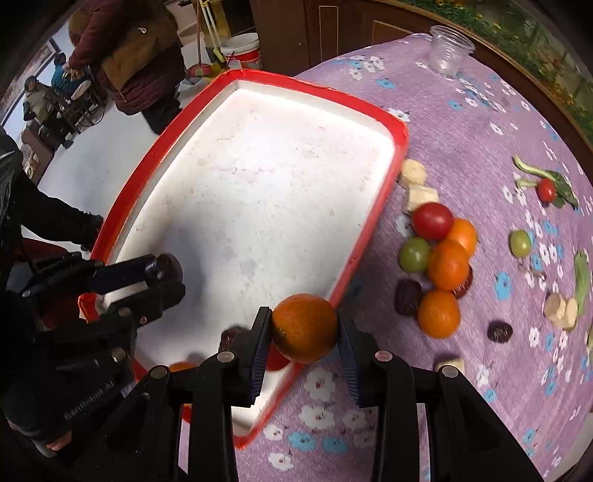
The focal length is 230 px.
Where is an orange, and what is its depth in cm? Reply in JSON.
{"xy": [304, 328], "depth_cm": 10.0}
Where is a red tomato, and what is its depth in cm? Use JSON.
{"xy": [432, 220], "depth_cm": 13.9}
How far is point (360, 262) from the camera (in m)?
0.171
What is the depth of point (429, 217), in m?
0.140
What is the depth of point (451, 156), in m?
0.192
